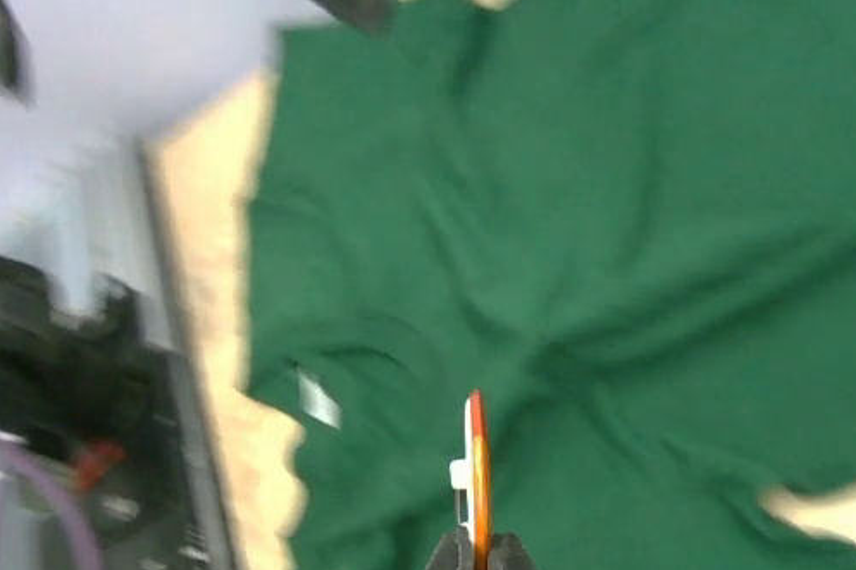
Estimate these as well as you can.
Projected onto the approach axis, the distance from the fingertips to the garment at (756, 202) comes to 0.281 m.
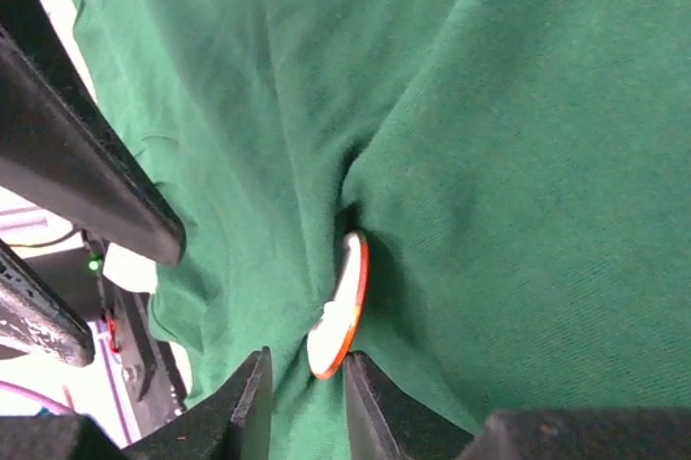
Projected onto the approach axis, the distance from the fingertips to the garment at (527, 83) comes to 0.012 m.
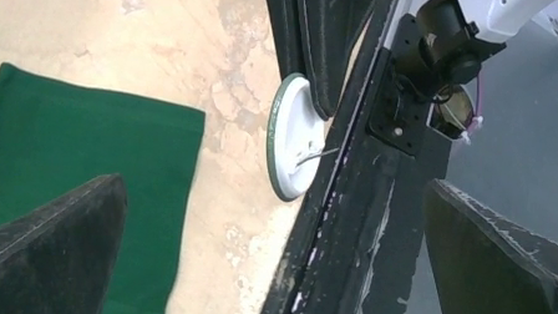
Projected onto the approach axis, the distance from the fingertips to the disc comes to 0.031 m.
